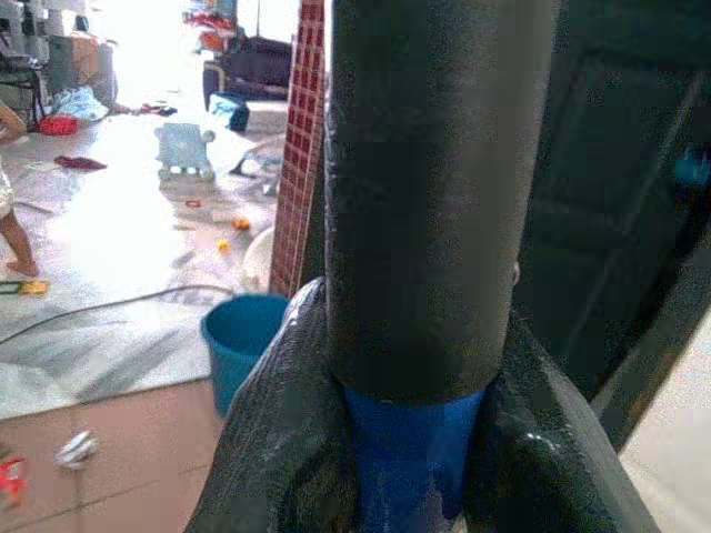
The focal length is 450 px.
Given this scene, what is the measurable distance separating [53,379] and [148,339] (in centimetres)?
23.0

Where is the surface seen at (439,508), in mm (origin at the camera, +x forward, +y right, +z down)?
(68, 12, 37)

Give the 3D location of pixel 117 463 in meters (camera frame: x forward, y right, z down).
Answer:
(0.893, -0.472, 0.400)

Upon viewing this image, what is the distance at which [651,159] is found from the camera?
945 mm

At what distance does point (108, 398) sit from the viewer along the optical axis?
3.347ft

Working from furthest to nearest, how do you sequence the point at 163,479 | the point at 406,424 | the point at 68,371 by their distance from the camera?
the point at 68,371 → the point at 163,479 → the point at 406,424

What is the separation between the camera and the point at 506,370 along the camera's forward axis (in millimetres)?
66

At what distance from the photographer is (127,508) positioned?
83.1 centimetres

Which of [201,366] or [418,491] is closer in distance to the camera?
[418,491]

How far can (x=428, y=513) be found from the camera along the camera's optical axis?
6.7cm

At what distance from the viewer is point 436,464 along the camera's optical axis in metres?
0.063

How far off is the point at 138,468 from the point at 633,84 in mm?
1239

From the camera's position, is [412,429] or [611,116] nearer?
[412,429]

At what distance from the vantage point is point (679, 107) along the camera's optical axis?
0.905 metres

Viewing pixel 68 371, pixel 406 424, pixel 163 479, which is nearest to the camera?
pixel 406 424

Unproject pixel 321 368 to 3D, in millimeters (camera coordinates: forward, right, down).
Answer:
(65, -5, 15)

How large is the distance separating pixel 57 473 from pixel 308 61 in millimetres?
977

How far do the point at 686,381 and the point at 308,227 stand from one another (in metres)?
0.941

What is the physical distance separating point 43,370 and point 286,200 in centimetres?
69.6

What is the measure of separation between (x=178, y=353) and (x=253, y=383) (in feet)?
4.043

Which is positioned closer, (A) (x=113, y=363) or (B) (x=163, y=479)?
(B) (x=163, y=479)

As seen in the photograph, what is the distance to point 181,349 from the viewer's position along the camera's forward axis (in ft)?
3.966

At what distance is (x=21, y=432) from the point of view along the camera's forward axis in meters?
0.915
